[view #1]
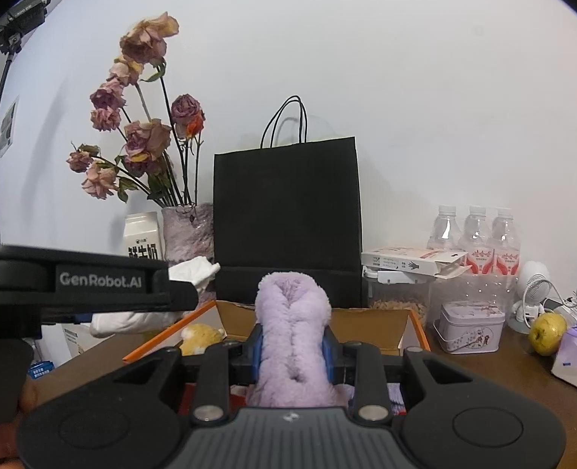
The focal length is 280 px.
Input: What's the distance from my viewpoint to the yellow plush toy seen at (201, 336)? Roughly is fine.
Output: Roughly 0.34 metres.
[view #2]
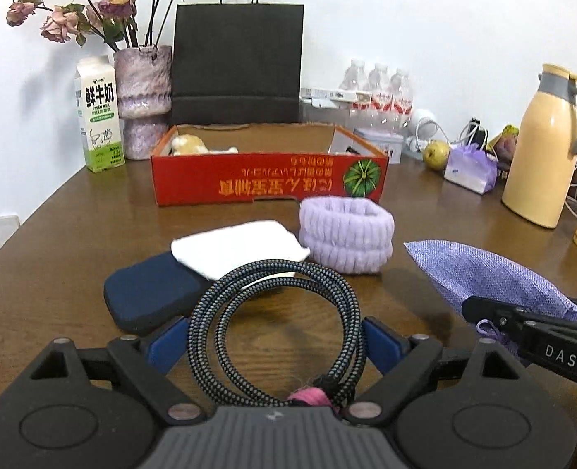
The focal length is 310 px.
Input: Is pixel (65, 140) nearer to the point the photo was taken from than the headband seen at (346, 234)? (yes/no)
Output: No.
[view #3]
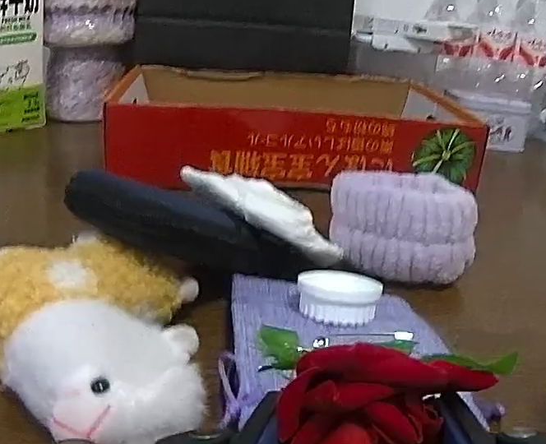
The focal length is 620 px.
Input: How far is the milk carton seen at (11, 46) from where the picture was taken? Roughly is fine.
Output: Roughly 0.64 metres.
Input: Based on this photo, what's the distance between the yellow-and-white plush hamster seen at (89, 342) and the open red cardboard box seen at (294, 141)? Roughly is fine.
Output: Roughly 0.32 metres.
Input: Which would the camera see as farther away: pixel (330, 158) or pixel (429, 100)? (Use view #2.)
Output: Pixel (429, 100).
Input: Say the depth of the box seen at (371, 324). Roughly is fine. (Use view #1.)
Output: Roughly 0.39 metres.
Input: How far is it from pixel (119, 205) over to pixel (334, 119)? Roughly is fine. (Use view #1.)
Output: Roughly 0.61 metres.
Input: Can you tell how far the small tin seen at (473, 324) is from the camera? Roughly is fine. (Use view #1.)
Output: Roughly 0.34 metres.
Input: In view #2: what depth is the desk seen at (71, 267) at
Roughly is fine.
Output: Roughly 0.26 metres.
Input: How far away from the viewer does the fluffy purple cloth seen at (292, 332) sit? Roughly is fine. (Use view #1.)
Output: Roughly 0.11 metres.
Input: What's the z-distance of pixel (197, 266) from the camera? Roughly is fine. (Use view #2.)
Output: Roughly 0.22 metres.
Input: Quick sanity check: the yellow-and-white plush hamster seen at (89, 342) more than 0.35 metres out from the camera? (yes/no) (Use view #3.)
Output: No.
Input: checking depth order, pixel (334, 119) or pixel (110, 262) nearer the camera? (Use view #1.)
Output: Pixel (110, 262).
